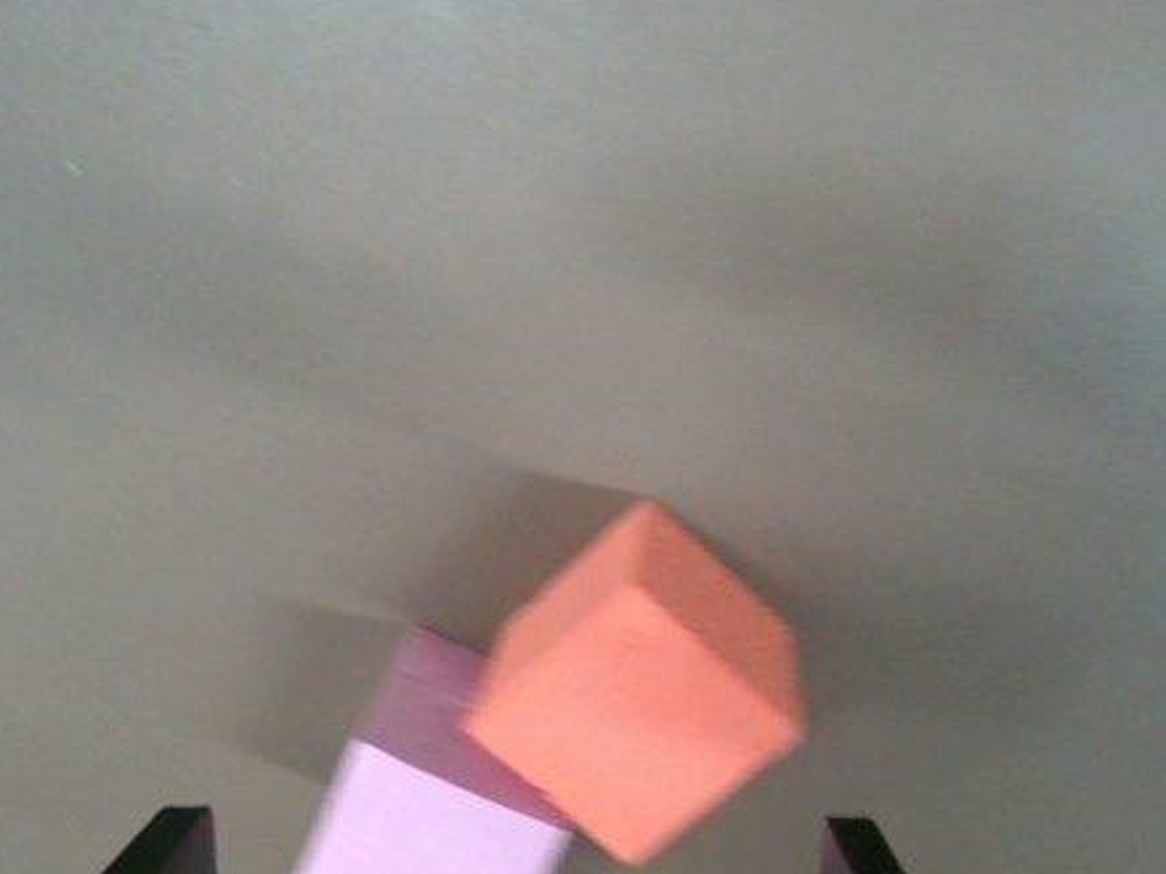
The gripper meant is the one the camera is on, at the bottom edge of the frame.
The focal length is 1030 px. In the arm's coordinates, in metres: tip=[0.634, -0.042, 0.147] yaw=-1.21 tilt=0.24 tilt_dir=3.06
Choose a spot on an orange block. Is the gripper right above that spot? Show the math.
Orange block: pixel (644, 681)
Where the gripper would land: (586, 605)
Error right in the image ≈ 0.015 m
Error up in the image ≈ -0.017 m
Image right, in the arm's axes = (cos(yaw), sin(yaw)) = (cos(-1.21), sin(-1.21)) = (0.353, -0.936)
Image up, in the arm's axes = (-sin(yaw), cos(yaw)) = (0.936, 0.353)
Move = error right * image right + error up * image up = 0.015 * (0.353, -0.936) + (-0.017) * (0.936, 0.353) = (-0.011, -0.020) m
New position = tip + move = (0.634, -0.042) + (-0.011, -0.020) = (0.623, -0.062) m
Length of the move = sqrt((-0.011)^2 + (-0.020)^2) = 0.023 m
Lined up (within 0.02 m)? 0.023 >= 0.02, so no
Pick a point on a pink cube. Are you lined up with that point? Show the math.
Pink cube: pixel (431, 854)
Where the gripper would land: (586, 605)
Error right in the image ≈ -0.042 m
Error up in the image ≈ -0.072 m
Image right, in the arm's axes = (cos(yaw), sin(yaw)) = (cos(-1.21), sin(-1.21)) = (0.353, -0.936)
Image up, in the arm's axes = (-sin(yaw), cos(yaw)) = (0.936, 0.353)
Move = error right * image right + error up * image up = -0.042 * (0.353, -0.936) + (-0.072) * (0.936, 0.353) = (-0.082, 0.014) m
New position = tip + move = (0.634, -0.042) + (-0.082, 0.014) = (0.552, -0.028) m
Length of the move = sqrt((-0.082)^2 + 0.014^2) = 0.083 m
Lined up (within 0.02 m)? 0.083 >= 0.02, so no
